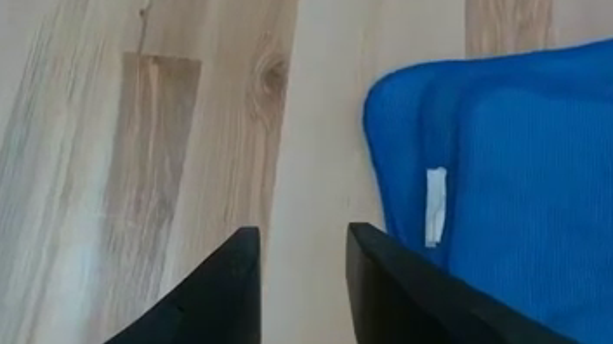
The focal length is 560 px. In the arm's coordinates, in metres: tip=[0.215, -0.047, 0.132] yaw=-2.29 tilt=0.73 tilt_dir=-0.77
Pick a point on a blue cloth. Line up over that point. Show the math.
Blue cloth: at (599, 235)
Where the gripper would land: (258, 320)
Gap right in the image ≈ 0.150 m
Gap up in the image ≈ 0.034 m
Image right, in the arm's axes = (cos(yaw), sin(yaw)) = (cos(-2.29), sin(-2.29)) = (-0.659, -0.752)
Image up, in the arm's axes = (-sin(yaw), cos(yaw)) = (0.752, -0.659)
Move = gap right × image right + gap up × image up = 0.150 × (-0.659, -0.752) + 0.034 × (0.752, -0.659) = (-0.073, -0.135) m
New position = tip + move = (0.215, -0.047) + (-0.073, -0.135) = (0.142, -0.182) m
Length of the move = √((-0.073)² + (-0.135)²) = 0.153 m
Lined up before the move (within 0.02 m)? 0.153 ≥ 0.02, so no
